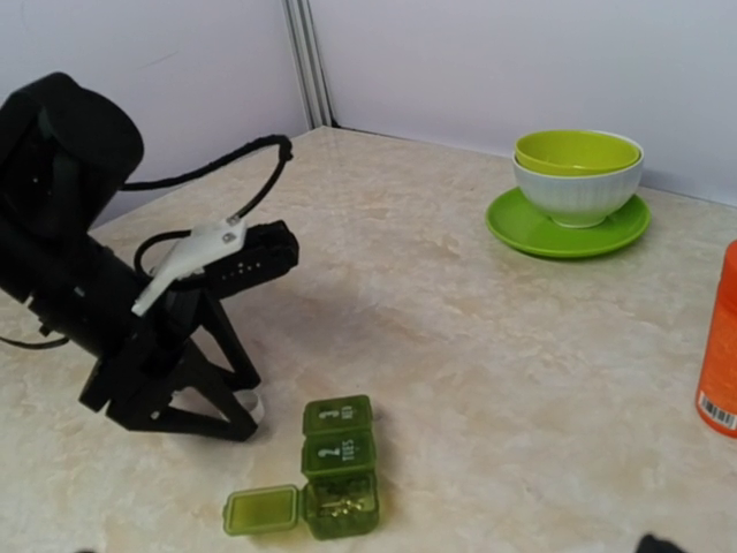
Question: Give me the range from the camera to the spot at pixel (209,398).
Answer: 330 millimetres

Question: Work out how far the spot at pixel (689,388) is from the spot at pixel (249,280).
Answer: 278 millimetres

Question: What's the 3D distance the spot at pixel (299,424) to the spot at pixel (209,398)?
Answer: 73 millimetres

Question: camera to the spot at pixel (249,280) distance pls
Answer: 322 millimetres

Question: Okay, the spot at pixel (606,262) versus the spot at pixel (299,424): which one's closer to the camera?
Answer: The spot at pixel (299,424)

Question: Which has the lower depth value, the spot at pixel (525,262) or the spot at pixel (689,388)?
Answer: The spot at pixel (689,388)

